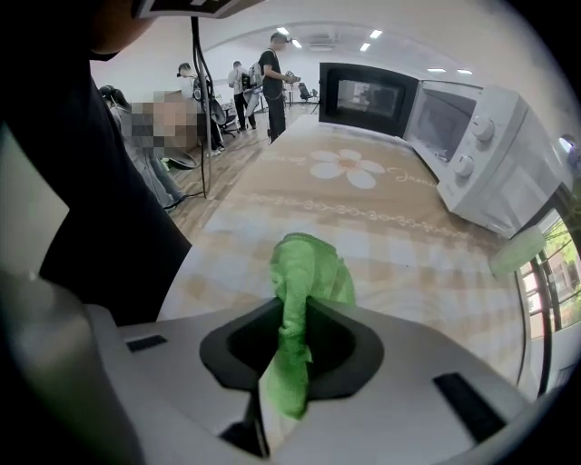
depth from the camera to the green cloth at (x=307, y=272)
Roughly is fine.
around 10 centimeters

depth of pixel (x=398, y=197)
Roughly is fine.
around 22 centimeters

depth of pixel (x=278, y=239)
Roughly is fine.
around 18 centimeters

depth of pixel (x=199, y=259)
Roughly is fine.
around 17 centimeters

